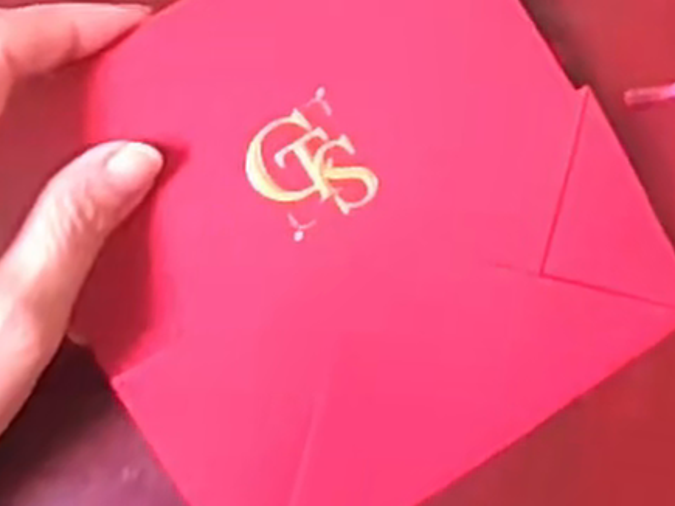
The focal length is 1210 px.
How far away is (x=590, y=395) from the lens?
31.9cm

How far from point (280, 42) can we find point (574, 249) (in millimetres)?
92

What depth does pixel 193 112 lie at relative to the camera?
12.16 inches

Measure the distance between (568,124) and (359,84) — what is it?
54mm

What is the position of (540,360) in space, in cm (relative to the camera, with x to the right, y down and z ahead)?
(5.3, 2.8, 31.5)

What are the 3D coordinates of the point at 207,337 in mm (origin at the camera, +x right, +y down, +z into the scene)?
(-32, 21, 303)

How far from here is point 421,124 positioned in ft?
1.02

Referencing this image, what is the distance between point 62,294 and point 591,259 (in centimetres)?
13.3

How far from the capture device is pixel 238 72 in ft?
1.02

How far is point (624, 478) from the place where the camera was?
0.32 m

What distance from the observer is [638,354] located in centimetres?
32.1

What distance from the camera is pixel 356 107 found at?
0.31m

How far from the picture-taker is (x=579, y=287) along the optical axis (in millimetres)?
314

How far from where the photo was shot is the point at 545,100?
307 millimetres

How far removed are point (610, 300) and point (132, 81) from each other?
5.31 inches

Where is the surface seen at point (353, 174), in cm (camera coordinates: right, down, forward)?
(0.4, -2.0, 31.2)
